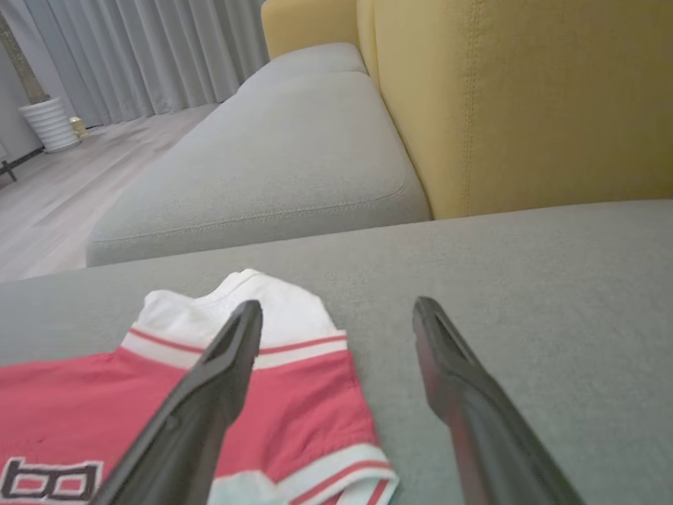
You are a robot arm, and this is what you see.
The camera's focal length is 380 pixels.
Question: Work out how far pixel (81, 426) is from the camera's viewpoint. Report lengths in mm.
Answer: about 215 millimeters

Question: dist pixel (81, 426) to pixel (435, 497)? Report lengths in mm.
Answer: about 207 millimeters

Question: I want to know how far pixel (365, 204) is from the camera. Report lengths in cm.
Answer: about 55.0 centimeters

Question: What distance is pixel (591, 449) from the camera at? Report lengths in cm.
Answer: about 16.6 centimeters

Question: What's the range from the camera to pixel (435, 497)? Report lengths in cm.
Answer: about 15.9 centimeters

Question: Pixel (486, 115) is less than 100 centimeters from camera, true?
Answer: yes

